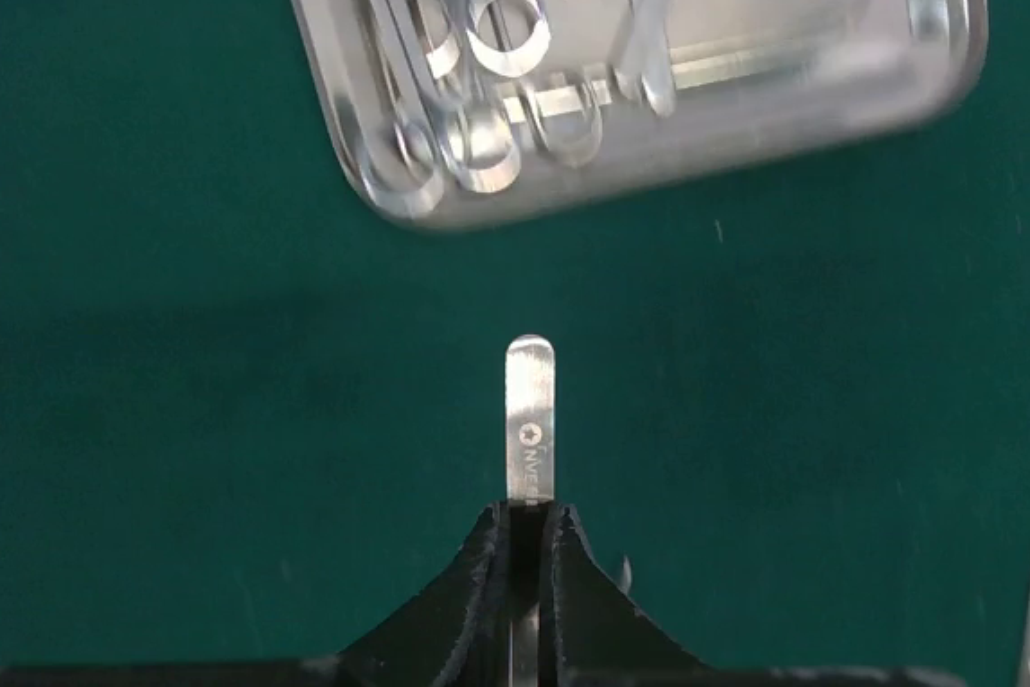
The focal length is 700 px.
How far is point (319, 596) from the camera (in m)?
0.259
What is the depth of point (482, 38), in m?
0.236
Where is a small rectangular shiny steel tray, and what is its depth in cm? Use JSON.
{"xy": [497, 90], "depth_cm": 24.0}
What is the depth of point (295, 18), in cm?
22.5
